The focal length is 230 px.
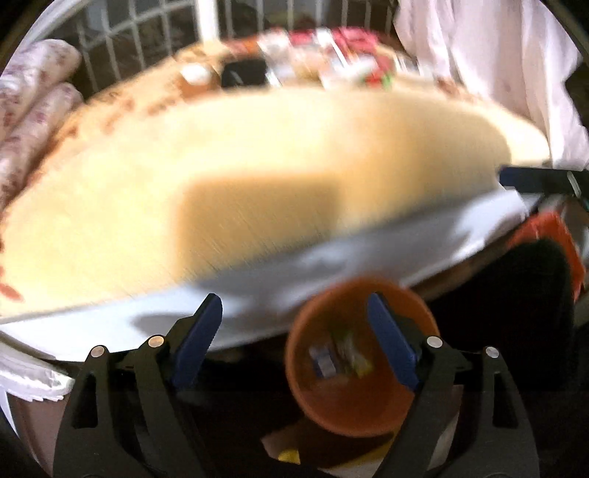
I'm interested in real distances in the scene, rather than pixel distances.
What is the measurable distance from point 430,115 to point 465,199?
0.293ft

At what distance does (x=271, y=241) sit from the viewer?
0.411 feet

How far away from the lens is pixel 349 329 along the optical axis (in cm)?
45.3

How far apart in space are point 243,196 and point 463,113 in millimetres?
276

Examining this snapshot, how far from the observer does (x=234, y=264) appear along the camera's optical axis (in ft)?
0.41

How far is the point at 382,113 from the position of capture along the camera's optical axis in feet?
0.51

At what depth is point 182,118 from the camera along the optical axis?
6.34 inches

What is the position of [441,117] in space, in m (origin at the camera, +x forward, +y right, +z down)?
(0.167, 0.145, -0.122)

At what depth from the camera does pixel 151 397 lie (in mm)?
42

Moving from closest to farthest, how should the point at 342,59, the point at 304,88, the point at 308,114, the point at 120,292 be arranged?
the point at 120,292 → the point at 308,114 → the point at 304,88 → the point at 342,59

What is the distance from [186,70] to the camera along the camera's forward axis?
0.629 feet

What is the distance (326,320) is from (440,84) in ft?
1.91

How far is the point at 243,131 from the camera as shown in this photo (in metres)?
0.14

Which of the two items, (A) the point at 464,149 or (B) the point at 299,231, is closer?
(B) the point at 299,231

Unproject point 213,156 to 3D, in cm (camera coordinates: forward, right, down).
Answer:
(12.5, -5.0, -5.0)

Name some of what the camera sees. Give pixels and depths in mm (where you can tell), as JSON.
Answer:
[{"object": "tan table", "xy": [258, 166], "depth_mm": 123}, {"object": "white cloth", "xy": [497, 55]}, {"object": "orange bin", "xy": [353, 401]}, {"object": "blue carton", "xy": [322, 362], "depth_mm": 415}, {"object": "green wrapper", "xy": [353, 359], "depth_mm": 420}]

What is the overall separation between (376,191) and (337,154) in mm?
33

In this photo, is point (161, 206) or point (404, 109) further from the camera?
point (404, 109)
